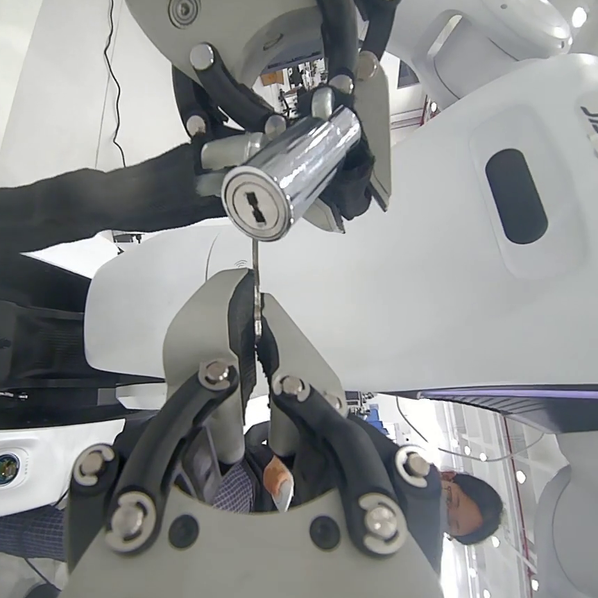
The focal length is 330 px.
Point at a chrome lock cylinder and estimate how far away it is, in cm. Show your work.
Position in the image: (299, 166)
Opposite edges: (272, 140), (316, 198)
Size in the image = sqrt((316 - 272)**2 + (198 - 140)**2) = 73 px
Real size ~ 1.8 cm
Distance from the camera = focal length * real size / size in the image = 330 * 1.8 / 73 = 8.1 cm
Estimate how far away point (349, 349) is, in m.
0.28
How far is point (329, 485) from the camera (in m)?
0.07
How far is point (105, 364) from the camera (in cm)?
39.9
